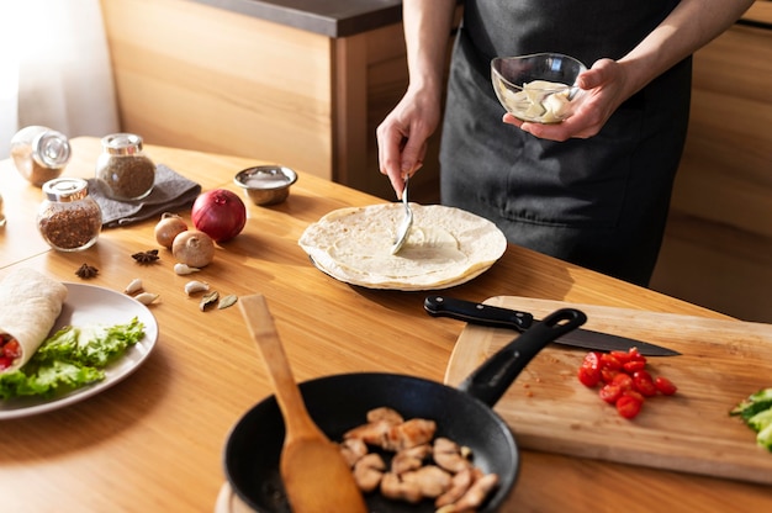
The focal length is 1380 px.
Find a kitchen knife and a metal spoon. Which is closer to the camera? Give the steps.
Kitchen knife: pixel (527, 321), depth ≈ 152.4 cm
Metal spoon: pixel (405, 222), depth ≈ 175.0 cm
Compare the depths: 152.4 < 175.0
Closer: kitchen knife
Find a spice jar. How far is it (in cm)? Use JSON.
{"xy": [69, 215], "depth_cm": 171.2}
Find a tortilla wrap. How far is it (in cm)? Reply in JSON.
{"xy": [419, 255], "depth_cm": 171.8}
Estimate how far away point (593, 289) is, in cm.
166.2
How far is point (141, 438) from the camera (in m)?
1.402
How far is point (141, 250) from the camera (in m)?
1.744
